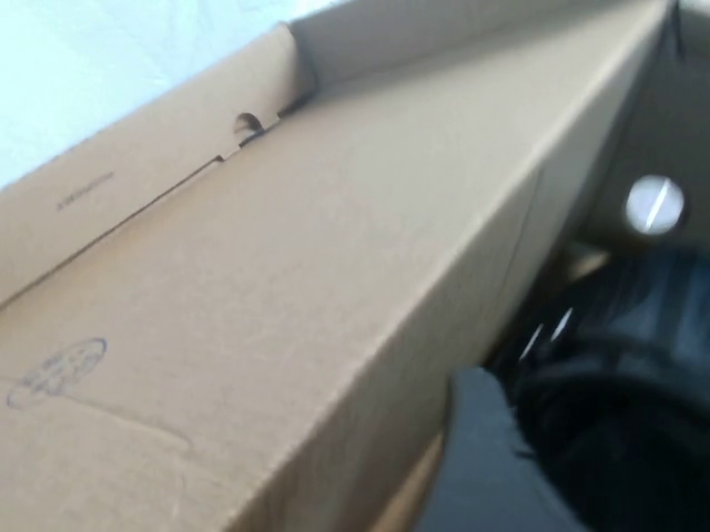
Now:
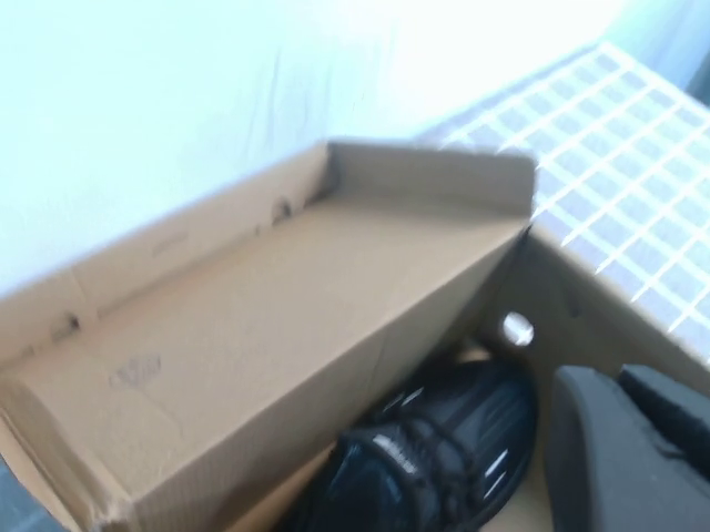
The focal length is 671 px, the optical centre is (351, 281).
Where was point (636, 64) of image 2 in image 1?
out of view
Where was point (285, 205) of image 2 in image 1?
[252, 118]
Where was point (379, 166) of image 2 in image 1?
[379, 27]
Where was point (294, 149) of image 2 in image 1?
[244, 35]
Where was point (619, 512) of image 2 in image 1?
on the gripper
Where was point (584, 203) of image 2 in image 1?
hidden
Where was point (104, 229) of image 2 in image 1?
out of view
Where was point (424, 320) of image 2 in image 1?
[560, 178]
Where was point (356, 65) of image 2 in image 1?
out of view
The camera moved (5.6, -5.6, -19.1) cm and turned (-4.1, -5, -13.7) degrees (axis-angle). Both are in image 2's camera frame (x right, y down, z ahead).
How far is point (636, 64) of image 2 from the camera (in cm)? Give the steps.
Match in image 1: out of view, so can't triangulate
Estimated depth ≈ 82.4 cm
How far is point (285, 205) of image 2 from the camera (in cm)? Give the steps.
Match in image 1: (252, 118)
Lens distortion: small
With the camera's turn undone = (252, 118) rotated by (4.1, 5, 13.7) degrees = (357, 56)
Disparity in y = 56 - 205 = -149 px
Pixels from centre = 56 - 281 = -225 px
Depth = (focal length × move down - pixels from centre × move ahead) / disparity = (671 × (-5.6) - (-225) × (-19.1)) / (-149) = (-3757.6 - 4297.5) / (-149) = -8055.1 / (-149) = 54.1 cm
